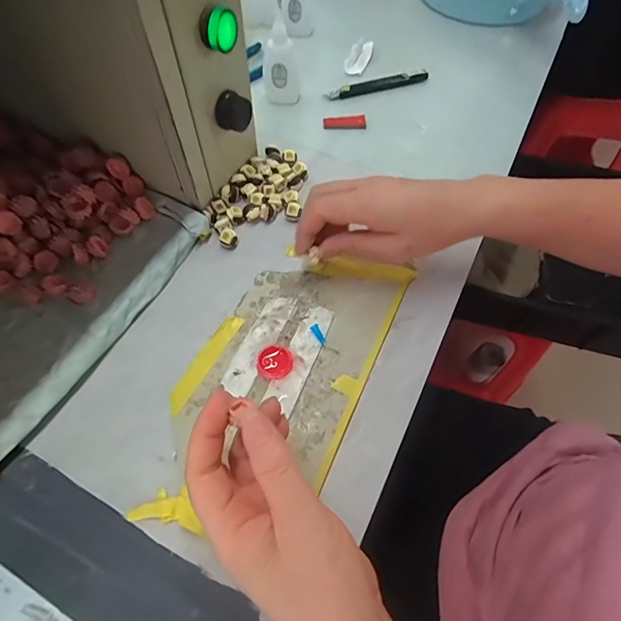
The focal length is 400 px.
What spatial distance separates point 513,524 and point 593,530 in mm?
108

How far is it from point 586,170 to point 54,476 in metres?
0.87

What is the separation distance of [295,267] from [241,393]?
0.12m

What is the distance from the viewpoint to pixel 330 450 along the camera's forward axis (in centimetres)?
27.8

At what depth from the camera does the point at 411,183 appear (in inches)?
11.50

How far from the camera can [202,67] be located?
0.31m

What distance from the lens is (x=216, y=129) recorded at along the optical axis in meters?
0.35

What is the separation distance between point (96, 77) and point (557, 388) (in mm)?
840

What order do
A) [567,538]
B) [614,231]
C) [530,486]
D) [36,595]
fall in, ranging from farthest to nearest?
[530,486] → [614,231] → [567,538] → [36,595]

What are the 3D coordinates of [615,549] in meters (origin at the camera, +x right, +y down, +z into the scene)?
(0.173, 0.136, 0.225)

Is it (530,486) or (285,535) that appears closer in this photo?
(285,535)

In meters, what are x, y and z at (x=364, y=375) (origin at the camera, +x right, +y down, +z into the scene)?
(0.042, 0.051, 0.309)

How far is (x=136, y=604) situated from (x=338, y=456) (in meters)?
0.15

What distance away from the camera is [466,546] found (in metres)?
0.36

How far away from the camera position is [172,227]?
0.36m

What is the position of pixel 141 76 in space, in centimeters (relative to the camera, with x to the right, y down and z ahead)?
(-11.8, -16.4, 27.8)

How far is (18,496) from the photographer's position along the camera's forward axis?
0.26 meters

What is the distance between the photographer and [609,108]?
0.94 meters

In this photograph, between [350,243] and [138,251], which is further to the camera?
[138,251]

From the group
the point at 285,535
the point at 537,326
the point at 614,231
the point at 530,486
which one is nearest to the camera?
the point at 285,535

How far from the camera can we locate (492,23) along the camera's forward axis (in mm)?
598

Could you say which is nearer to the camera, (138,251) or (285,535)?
(285,535)

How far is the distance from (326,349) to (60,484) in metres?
0.21
